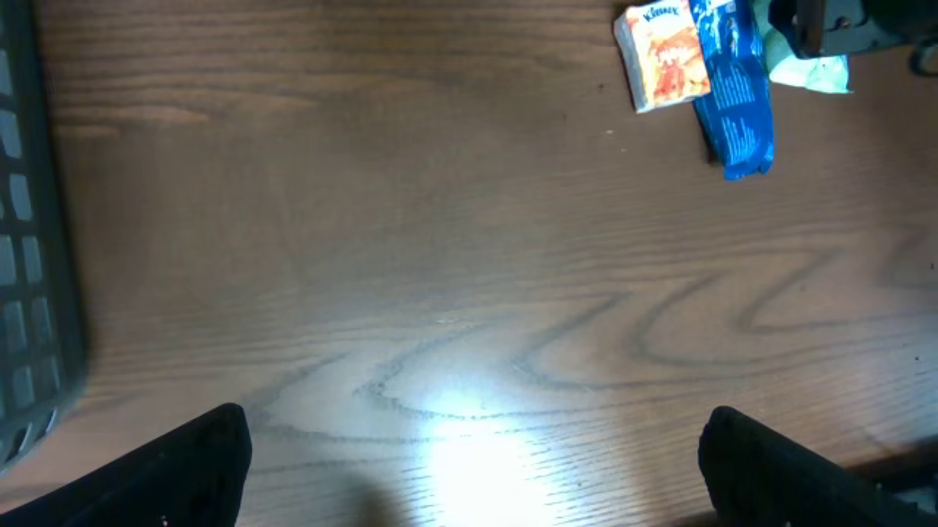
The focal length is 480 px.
how far sideways is the blue packet @ (735, 110) from the tool tip

Right: 0.203 m

Approach-axis distance from fingertips to the blue packet @ (735, 110), please.

Around 0.310 m

